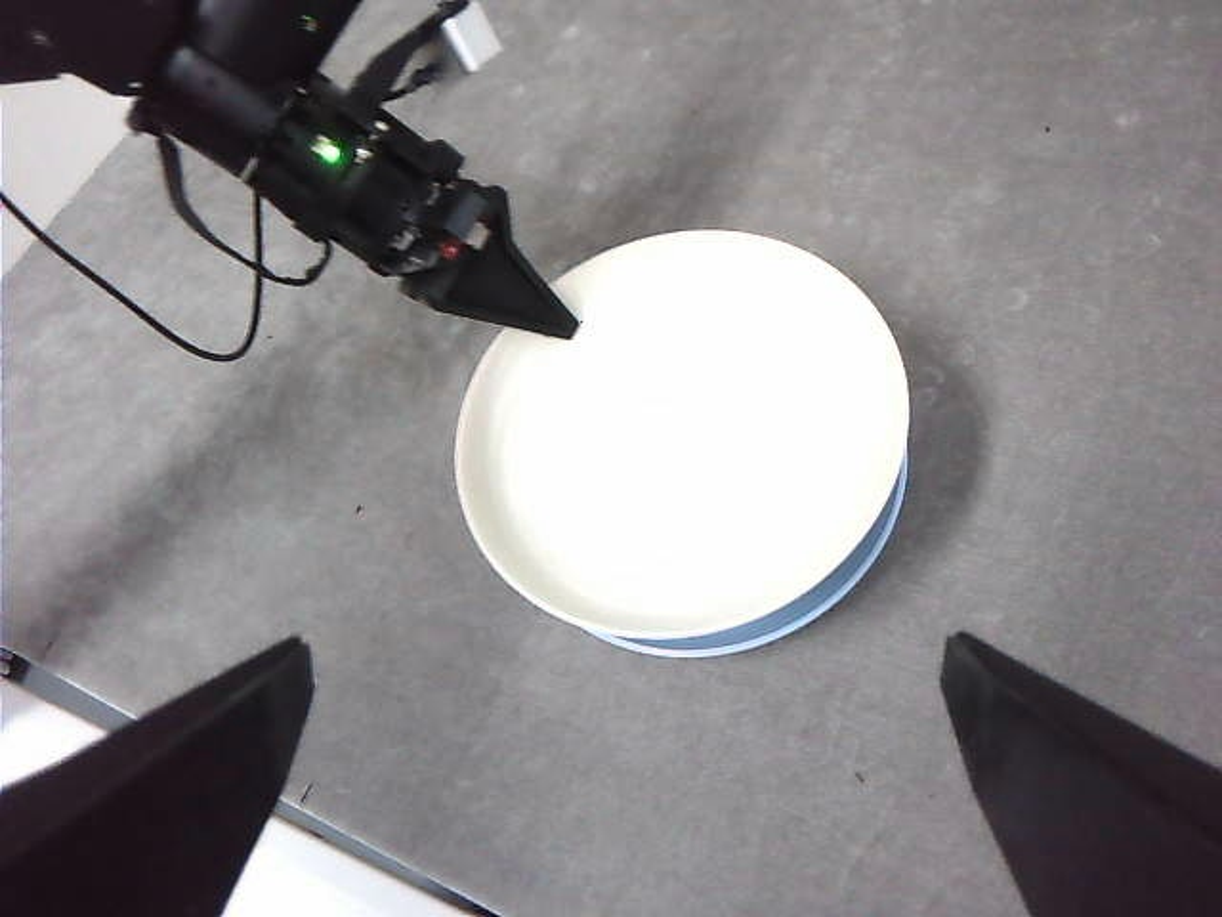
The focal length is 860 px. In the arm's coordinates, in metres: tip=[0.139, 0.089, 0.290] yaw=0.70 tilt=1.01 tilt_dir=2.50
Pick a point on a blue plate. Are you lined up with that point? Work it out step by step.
Blue plate: at (842, 581)
Where the gripper would land if lowered straight down: (859, 908)
Offset right in the picture ≈ 0.015 m
Offset up in the picture ≈ 0.118 m
Picture right, in the arm's axes = (cos(yaw), sin(yaw)) = (cos(0.70), sin(0.70)) = (0.765, 0.644)
Picture up, in the arm's axes = (-sin(yaw), cos(yaw)) = (-0.644, 0.765)
Move = offset right × picture right + offset up × picture up = 0.015 × (0.765, 0.644) + 0.118 × (-0.644, 0.765) = (-0.065, 0.100) m
Goal = tip + move = (0.139, 0.089) + (-0.065, 0.100) = (0.074, 0.189) m
Distance to move = √((-0.065)² + 0.100²) = 0.119 m
Lined up (within 0.02 m)? 0.119 ≥ 0.02, so no
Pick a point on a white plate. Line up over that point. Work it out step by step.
White plate: at (678, 426)
Where the gripper would land if lowered straight down: (859, 908)
Offset right in the picture ≈ -0.049 m
Offset up in the picture ≈ 0.199 m
Picture right, in the arm's axes = (cos(yaw), sin(yaw)) = (cos(0.70), sin(0.70)) = (0.765, 0.644)
Picture up, in the arm's axes = (-sin(yaw), cos(yaw)) = (-0.644, 0.765)
Move = offset right × picture right + offset up × picture up = -0.049 × (0.765, 0.644) + 0.199 × (-0.644, 0.765) = (-0.166, 0.121) m
Goal = tip + move = (0.139, 0.089) + (-0.166, 0.121) = (-0.027, 0.210) m
Distance to move = √((-0.166)² + 0.121²) = 0.205 m
Lined up to begin with (within 0.02 m)? 0.205 ≥ 0.02, so no
